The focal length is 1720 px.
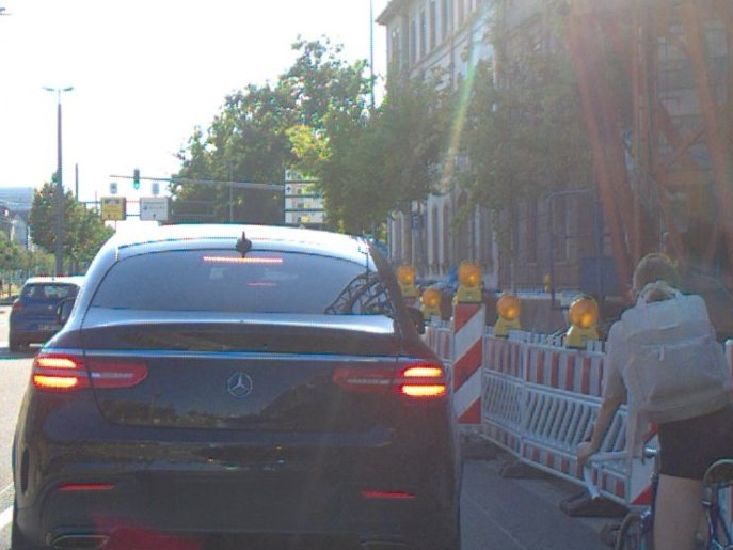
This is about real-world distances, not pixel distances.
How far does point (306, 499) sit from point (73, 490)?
0.95 m

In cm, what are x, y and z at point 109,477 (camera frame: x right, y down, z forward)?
(-104, 78, 694)

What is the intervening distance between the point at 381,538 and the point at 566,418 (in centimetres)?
601

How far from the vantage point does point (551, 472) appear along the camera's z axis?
44.6 feet

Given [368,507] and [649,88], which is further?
[649,88]

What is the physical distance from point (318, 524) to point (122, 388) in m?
0.95

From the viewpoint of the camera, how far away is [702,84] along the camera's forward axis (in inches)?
592

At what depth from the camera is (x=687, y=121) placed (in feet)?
58.4

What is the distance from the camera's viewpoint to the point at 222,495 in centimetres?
689

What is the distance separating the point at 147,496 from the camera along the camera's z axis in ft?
22.6

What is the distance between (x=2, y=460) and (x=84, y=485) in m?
7.19

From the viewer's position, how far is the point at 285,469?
22.4 feet

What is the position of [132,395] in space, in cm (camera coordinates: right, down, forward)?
(-96, 47, 703)

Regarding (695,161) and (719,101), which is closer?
(719,101)

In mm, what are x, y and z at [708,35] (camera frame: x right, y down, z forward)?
(2933, -1954, 14934)

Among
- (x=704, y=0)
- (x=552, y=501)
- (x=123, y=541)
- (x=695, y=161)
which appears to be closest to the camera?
(x=123, y=541)

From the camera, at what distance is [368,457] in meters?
7.00

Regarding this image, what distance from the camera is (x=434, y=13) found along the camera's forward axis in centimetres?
6303

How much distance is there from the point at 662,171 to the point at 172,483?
9938mm

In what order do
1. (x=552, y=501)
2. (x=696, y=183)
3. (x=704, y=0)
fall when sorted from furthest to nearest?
1. (x=696, y=183)
2. (x=704, y=0)
3. (x=552, y=501)

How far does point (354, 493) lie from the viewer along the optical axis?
275 inches

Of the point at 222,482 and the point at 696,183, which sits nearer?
the point at 222,482

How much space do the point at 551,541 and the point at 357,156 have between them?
3400 cm
